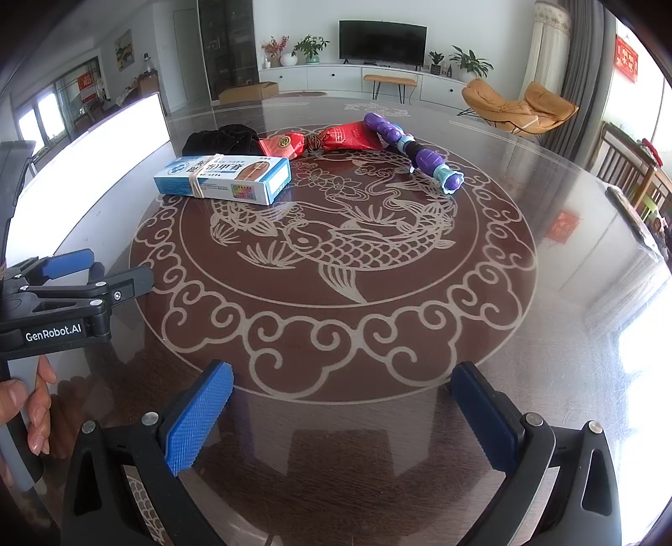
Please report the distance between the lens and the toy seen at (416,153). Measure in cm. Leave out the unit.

16.9

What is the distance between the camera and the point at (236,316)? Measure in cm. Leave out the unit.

10.8

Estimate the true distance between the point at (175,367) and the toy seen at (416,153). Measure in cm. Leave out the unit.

20.2

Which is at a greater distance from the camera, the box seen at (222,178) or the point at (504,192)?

point at (504,192)

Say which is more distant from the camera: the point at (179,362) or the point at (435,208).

point at (435,208)

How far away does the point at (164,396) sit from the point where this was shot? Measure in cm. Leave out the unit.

8.4

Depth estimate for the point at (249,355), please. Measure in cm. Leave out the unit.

9.7

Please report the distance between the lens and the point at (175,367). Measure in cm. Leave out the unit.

9.2

